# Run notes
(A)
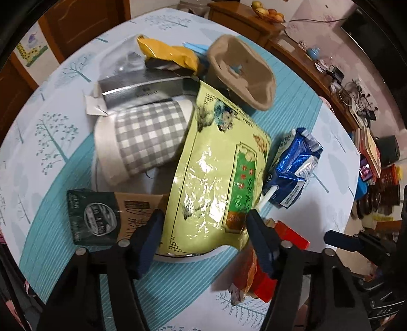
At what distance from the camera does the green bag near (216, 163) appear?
0.113 m
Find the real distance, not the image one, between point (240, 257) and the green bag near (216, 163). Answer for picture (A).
0.116 m
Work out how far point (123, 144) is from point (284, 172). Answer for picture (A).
0.155 m
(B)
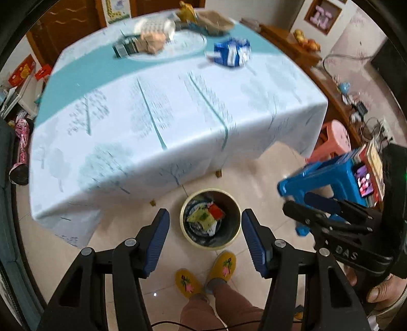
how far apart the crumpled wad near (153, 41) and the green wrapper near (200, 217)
0.705 m
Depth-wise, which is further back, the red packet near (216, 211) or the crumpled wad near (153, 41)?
the red packet
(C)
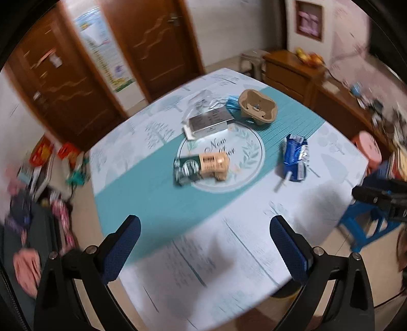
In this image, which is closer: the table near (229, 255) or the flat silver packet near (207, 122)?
the table
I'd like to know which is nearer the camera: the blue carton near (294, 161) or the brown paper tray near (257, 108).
the blue carton
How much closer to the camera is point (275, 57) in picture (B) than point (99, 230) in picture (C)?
0.723 m
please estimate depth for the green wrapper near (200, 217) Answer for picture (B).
0.725 m
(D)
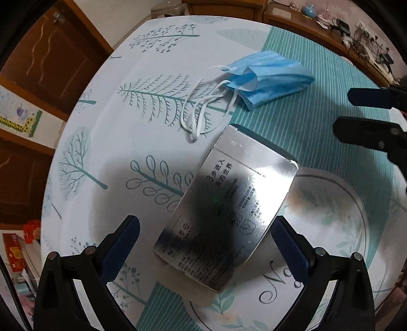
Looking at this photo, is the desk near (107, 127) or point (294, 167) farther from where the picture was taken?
the desk near (107, 127)
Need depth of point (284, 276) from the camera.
0.097 m
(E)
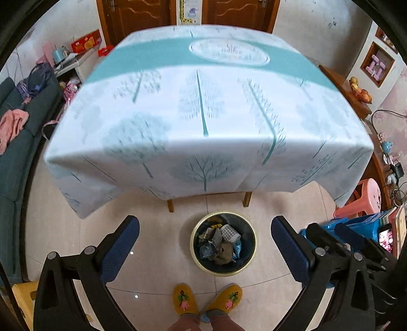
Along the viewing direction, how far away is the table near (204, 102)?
0.205 m
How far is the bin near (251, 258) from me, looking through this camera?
0.461 m
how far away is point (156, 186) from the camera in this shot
0.262 m
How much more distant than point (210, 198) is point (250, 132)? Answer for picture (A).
0.028 m
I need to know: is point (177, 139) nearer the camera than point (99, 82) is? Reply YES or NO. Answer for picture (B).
YES
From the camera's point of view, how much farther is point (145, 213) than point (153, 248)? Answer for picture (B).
0.690 m
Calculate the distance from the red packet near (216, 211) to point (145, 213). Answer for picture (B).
0.375 m
